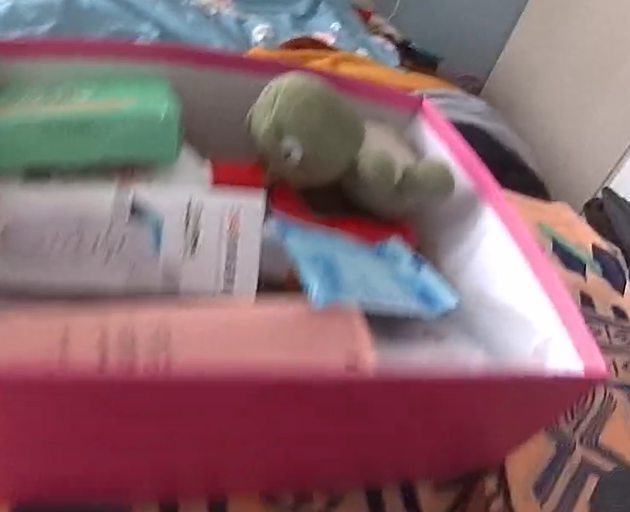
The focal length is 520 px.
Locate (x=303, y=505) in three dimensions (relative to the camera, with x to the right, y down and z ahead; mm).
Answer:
(-3, 116, 226)

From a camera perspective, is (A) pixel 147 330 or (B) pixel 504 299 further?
(B) pixel 504 299

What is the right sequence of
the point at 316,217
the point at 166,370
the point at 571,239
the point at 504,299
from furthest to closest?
the point at 571,239 → the point at 316,217 → the point at 504,299 → the point at 166,370

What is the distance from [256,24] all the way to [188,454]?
3.481ft

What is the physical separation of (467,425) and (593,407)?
0.235 meters

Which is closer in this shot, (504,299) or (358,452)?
(358,452)

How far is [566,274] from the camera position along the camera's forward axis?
50.6 centimetres

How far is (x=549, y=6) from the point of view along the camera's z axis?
194.0 cm

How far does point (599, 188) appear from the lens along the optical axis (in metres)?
1.730

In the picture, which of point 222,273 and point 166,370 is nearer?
point 166,370

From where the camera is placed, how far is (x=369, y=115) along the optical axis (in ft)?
1.202

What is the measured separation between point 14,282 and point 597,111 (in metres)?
2.053

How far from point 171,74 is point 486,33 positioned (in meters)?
2.267

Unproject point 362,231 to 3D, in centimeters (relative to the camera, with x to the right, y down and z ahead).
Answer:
(2.9, -1.6, 32.5)

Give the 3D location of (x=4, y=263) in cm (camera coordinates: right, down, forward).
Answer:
(-13.2, -0.3, 19.8)

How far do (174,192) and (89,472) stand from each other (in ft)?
0.387

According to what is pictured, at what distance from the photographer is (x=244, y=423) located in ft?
0.524

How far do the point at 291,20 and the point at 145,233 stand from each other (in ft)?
4.244

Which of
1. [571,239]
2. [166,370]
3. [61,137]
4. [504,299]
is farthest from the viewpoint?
[571,239]

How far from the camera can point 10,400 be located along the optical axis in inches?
4.74

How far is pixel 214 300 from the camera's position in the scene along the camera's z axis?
21.2cm

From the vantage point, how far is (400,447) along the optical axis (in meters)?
0.210

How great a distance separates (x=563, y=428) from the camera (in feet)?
1.113
